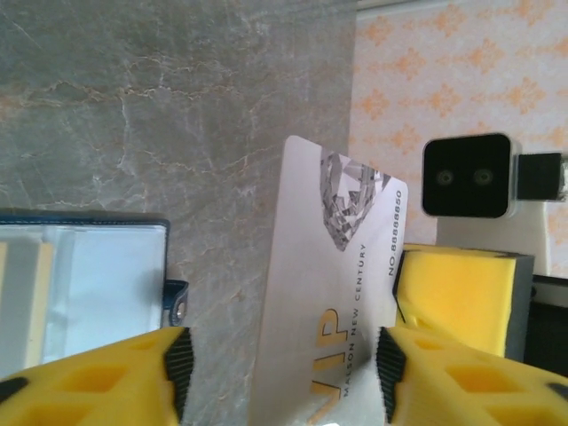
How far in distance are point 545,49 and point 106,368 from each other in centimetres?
73.4

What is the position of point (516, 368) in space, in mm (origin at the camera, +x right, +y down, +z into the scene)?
(46, 30, 68)

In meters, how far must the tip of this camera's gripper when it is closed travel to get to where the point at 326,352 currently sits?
0.013

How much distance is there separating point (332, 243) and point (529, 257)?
7.9 cm

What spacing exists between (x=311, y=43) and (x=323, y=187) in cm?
42.6

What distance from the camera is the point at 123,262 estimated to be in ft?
0.648

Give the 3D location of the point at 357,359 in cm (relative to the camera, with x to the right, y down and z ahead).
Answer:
(2.1, 3.9, 9.4)

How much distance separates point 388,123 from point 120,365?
0.672 m

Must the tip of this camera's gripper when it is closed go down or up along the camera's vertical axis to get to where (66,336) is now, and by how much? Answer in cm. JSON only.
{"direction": "down", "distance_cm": 2.5}

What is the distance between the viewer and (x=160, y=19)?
21.8cm

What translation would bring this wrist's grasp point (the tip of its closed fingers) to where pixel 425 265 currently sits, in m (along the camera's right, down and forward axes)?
(0.042, -0.019, 0.010)

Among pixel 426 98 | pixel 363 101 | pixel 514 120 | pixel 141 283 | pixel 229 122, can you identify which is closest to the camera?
pixel 141 283

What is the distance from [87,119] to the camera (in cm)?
18.0

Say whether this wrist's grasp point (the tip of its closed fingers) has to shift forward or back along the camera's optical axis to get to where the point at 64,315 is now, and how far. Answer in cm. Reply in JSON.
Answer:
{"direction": "forward", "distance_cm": 7.4}

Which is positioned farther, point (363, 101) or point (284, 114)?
point (363, 101)

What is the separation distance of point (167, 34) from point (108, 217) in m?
0.124

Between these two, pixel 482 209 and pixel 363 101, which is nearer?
pixel 482 209

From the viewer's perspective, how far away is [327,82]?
0.515 metres

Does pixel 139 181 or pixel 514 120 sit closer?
pixel 139 181

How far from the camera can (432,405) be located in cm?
6.6

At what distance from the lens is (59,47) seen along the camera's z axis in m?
0.164

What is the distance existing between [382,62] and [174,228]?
59.1 centimetres

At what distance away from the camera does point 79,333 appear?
0.575 feet

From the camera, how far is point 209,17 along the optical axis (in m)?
0.262

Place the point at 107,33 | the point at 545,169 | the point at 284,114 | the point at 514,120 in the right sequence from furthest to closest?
the point at 514,120
the point at 284,114
the point at 107,33
the point at 545,169

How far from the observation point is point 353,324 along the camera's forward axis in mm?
92

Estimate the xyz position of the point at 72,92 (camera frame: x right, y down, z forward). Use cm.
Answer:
(-10.3, -6.0, 17.1)
